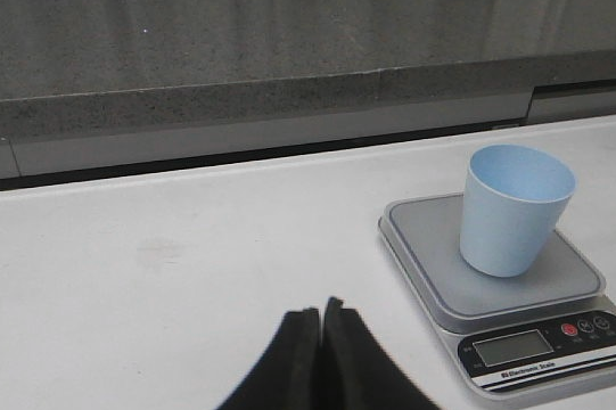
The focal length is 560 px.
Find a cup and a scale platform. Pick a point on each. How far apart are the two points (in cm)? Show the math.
Cup: at (519, 188), depth ~ 44.2 cm
Scale platform: at (535, 336), depth ~ 41.1 cm
Gap across the image ~ 11.0 cm
Depth gap = 44.2 - 41.1 = 3.1 cm
Distance = sqrt(gap across the image**2 + depth gap**2) = sqrt(11.0**2 + 3.1**2) = 11.4 cm
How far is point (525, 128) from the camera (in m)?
0.711
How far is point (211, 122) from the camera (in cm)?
59.3
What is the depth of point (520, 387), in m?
0.376
